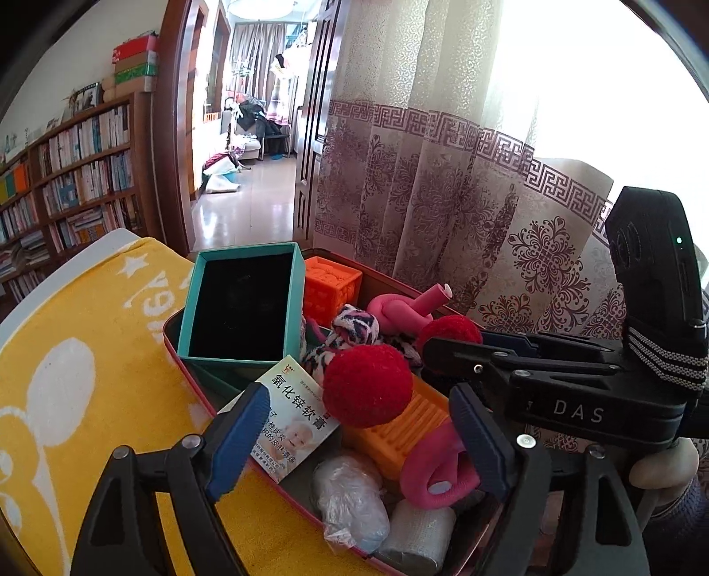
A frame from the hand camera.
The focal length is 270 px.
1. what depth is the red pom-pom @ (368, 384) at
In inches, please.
I'd estimate 4.2 inches.
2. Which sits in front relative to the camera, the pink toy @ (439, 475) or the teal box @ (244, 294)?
The pink toy, I think.
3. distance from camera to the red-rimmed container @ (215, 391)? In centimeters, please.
The red-rimmed container @ (215, 391) sits about 18.0 centimeters away.
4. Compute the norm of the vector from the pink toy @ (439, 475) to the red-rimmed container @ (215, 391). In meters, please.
0.165 meters or so.
